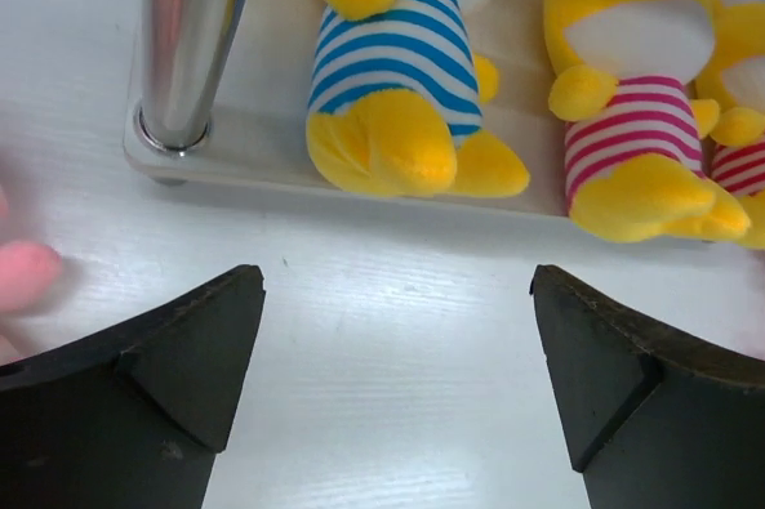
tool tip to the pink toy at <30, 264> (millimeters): 153
